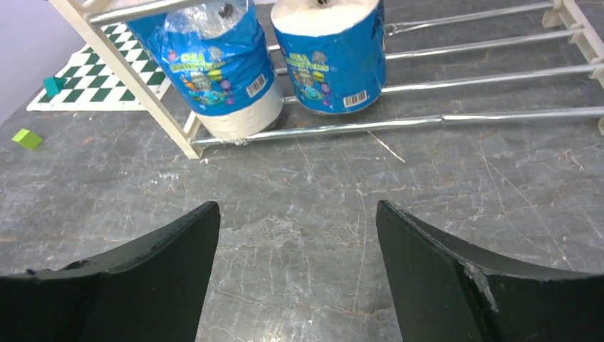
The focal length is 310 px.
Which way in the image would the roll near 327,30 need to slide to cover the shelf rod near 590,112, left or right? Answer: right
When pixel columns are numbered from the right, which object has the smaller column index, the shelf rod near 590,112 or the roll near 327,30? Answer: the shelf rod
